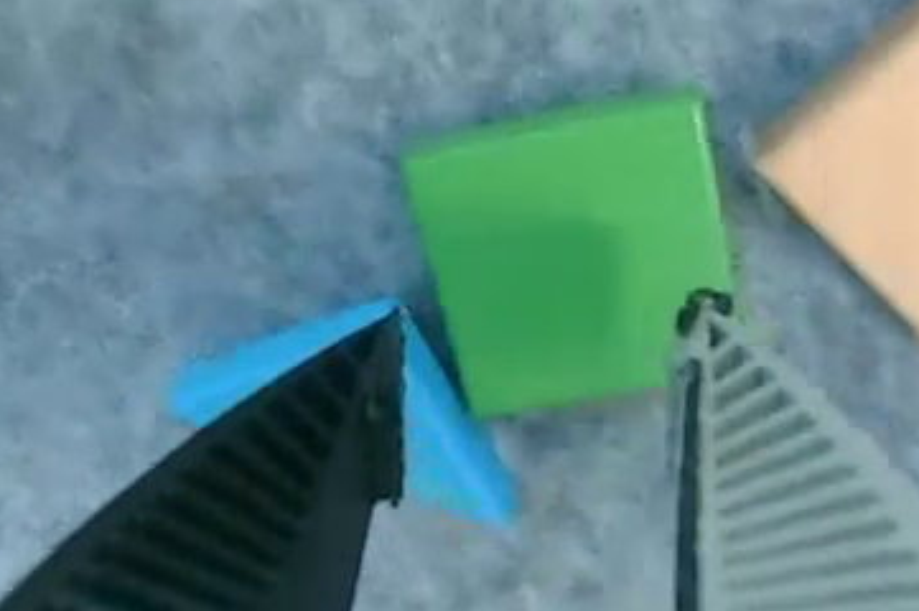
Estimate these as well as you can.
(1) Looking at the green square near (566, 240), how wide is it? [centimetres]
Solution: 3.5 centimetres wide.
